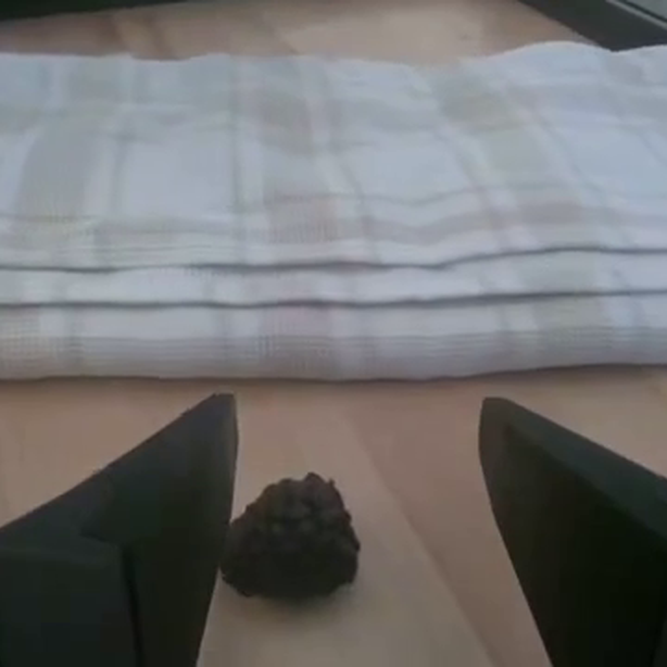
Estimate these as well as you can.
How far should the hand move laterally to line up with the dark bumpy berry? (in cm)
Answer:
left by 1.3
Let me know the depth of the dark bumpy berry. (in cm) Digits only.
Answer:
10.8
